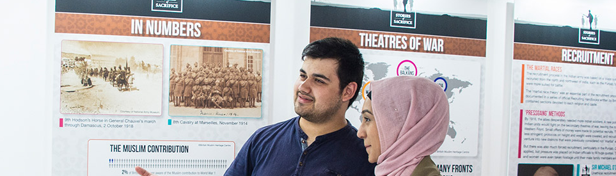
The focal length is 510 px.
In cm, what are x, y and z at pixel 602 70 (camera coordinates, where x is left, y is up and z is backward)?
(-188, 11, -342)

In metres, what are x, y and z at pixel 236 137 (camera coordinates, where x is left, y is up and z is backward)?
(0.38, -0.26, -2.71)

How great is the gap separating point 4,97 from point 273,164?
1.39 meters

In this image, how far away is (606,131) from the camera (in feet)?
11.3

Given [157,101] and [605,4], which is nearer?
[157,101]

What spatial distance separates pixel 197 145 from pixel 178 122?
0.51ft

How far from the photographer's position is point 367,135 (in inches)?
72.4

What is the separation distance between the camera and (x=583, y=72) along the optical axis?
3377 mm

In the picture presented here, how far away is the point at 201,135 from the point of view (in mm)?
2663

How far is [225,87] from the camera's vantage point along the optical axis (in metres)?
2.68

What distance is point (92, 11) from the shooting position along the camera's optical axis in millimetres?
2517

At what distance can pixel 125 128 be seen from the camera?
8.44 ft

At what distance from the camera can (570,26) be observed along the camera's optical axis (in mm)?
3343

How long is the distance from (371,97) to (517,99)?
1.80 m

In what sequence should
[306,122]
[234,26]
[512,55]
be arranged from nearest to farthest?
[306,122] → [234,26] → [512,55]

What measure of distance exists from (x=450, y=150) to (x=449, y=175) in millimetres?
146

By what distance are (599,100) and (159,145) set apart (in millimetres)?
2759

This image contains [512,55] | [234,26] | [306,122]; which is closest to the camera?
[306,122]

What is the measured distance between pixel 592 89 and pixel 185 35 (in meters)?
2.58

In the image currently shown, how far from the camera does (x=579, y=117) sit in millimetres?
3359

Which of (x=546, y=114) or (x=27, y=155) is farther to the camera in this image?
(x=546, y=114)

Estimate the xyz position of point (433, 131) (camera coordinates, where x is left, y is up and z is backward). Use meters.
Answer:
(-0.40, -0.14, -1.69)

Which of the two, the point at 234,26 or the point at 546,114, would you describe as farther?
the point at 546,114
